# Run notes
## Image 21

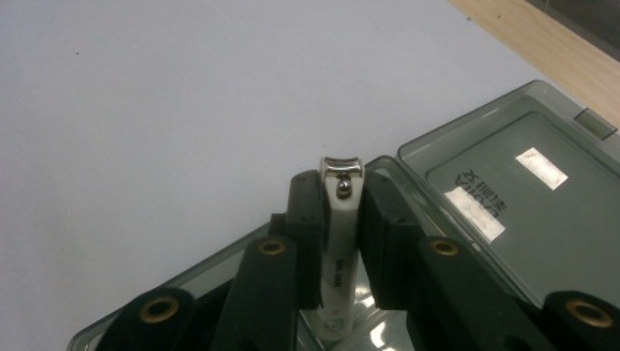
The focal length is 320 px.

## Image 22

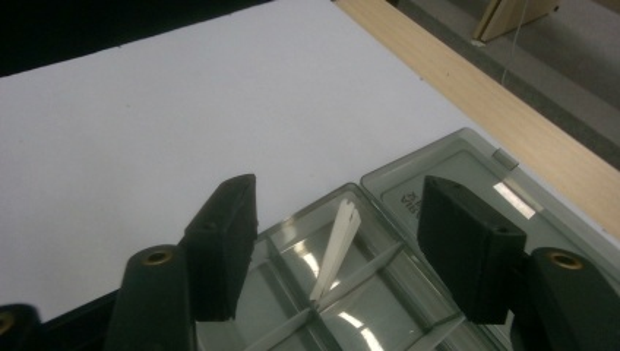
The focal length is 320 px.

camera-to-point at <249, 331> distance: 0.19 m
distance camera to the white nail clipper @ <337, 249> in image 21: 0.09 m
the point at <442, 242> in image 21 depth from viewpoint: 0.07 m
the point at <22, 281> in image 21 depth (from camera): 0.14 m
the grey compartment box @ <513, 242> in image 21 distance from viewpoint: 0.16 m
